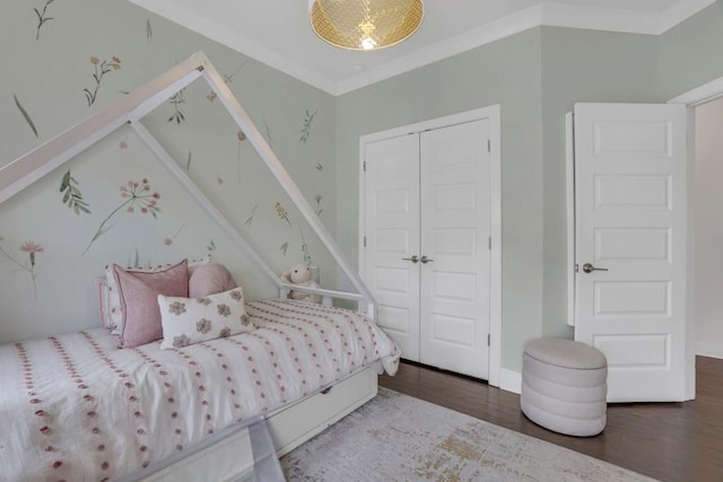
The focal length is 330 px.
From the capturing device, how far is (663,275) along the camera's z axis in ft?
7.21

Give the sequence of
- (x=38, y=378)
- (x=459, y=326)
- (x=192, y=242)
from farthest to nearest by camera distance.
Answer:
1. (x=459, y=326)
2. (x=192, y=242)
3. (x=38, y=378)

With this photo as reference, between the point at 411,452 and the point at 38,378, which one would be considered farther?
the point at 411,452

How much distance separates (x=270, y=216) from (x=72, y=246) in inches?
52.0

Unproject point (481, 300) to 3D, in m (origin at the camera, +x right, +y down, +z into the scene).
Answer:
(0.94, 0.47, 2.58)

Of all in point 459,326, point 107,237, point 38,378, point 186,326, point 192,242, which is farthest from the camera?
point 459,326

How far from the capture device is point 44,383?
108 cm

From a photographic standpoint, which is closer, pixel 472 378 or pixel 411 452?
pixel 411 452

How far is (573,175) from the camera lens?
229 cm

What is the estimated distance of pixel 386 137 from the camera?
3115 mm

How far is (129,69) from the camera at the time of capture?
201 centimetres

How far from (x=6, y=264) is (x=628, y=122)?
12.0 feet

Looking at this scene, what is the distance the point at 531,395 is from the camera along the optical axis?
2.00m

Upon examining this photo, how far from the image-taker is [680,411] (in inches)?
82.4

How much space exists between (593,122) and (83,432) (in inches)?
118

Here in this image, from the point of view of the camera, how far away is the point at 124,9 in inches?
78.6

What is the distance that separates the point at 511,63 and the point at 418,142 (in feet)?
2.89

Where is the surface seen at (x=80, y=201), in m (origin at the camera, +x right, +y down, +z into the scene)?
(-1.54, -0.22, 1.83)

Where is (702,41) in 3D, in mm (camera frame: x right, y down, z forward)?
(2152, -1263, 2096)

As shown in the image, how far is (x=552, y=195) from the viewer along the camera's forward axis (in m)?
2.32

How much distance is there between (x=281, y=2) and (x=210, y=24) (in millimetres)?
579

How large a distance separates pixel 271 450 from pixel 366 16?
6.34ft

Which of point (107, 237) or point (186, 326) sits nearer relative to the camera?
point (186, 326)
